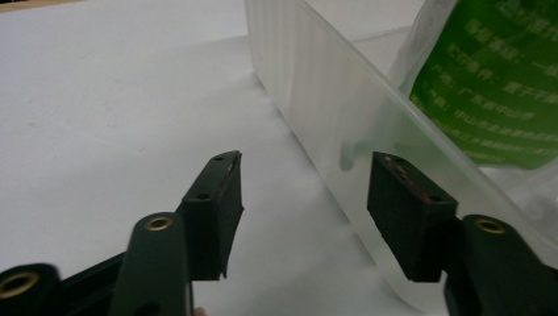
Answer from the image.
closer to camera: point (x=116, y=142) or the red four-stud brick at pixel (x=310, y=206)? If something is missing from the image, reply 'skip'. skip
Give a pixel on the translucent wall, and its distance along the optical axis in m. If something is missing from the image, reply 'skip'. (x=316, y=84), 0.14 m
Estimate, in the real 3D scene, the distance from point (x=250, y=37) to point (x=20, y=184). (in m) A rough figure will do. About 0.17 m
